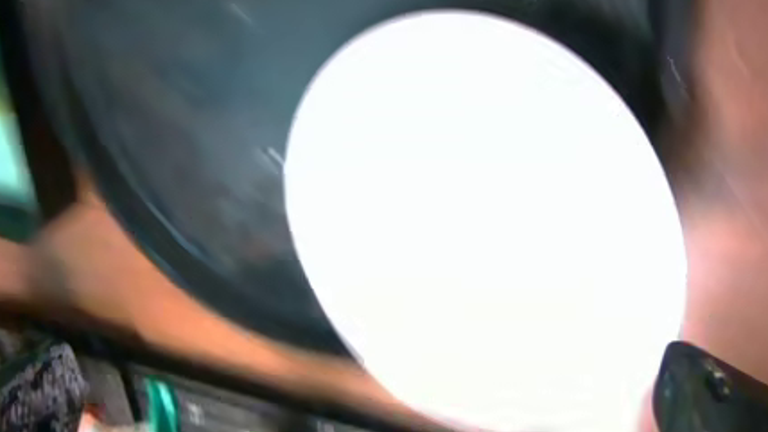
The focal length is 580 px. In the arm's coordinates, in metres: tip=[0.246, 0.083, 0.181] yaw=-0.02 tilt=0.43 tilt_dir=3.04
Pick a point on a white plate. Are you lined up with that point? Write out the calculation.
White plate: at (481, 217)
Spot straight below the gripper: (542, 112)
Offset right in the image ≈ -0.022 m
Offset up in the image ≈ -0.056 m
Image right, in the arm's axes = (cos(yaw), sin(yaw)) = (cos(-0.02), sin(-0.02)) = (1.000, -0.020)
Image up, in the arm's axes = (-sin(yaw), cos(yaw)) = (0.020, 1.000)
Move = offset right * image right + offset up * image up = -0.022 * (1.000, -0.020) + (-0.056) * (0.020, 1.000) = (-0.023, -0.056) m
New position = tip + move = (0.246, 0.083) + (-0.023, -0.056) = (0.223, 0.027) m
Distance to move = sqrt((-0.023)^2 + (-0.056)^2) = 0.061 m
Lined up (within 0.02 m)? 0.061 >= 0.02, so no
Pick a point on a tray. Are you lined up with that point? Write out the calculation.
Tray: at (203, 56)
Spot straight below the gripper: (542, 112)
Offset right in the image ≈ -0.187 m
Offset up in the image ≈ 0.006 m
Image right, in the arm's axes = (cos(yaw), sin(yaw)) = (cos(-0.02), sin(-0.02)) = (1.000, -0.020)
Image up, in the arm's axes = (-sin(yaw), cos(yaw)) = (0.020, 1.000)
Move = offset right * image right + offset up * image up = -0.187 * (1.000, -0.020) + 0.006 * (0.020, 1.000) = (-0.187, 0.010) m
New position = tip + move = (0.246, 0.083) + (-0.187, 0.010) = (0.059, 0.093) m
Distance to move = sqrt((-0.187)^2 + 0.010^2) = 0.187 m
Lined up (within 0.02 m)? 0.187 >= 0.02, so no
